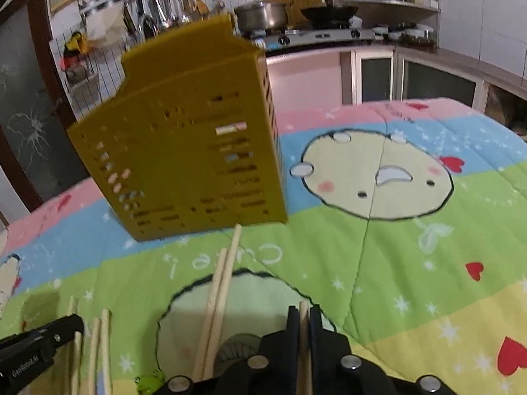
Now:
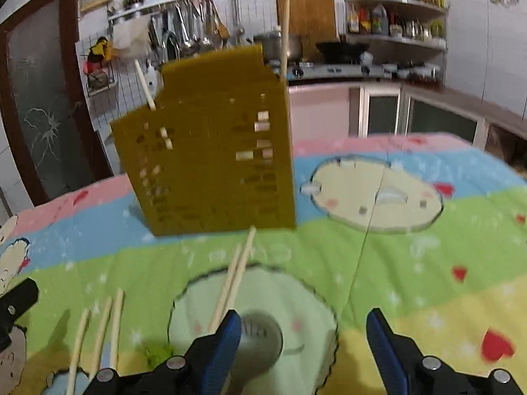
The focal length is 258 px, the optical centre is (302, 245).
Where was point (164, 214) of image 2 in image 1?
[141, 218]
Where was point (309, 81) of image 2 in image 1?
[296, 49]
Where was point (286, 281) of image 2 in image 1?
[277, 291]
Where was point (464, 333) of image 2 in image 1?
[480, 343]
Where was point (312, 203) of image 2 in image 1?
[305, 189]
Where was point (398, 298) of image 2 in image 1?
[407, 305]
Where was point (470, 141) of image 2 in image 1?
[470, 103]
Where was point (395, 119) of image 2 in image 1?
[389, 82]
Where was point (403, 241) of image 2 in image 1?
[410, 231]
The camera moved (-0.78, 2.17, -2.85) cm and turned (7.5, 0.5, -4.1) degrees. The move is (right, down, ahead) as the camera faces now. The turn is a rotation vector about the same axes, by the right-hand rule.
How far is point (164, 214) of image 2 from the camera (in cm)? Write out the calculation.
Match in image 1: (141, 218)
Lens distortion: too large to triangulate
Depth by eye ≈ 22.0 cm
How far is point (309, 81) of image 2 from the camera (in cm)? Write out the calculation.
Match in image 1: (296, 49)
Lens distortion: too large to triangulate
Depth by eye ≈ 102.6 cm
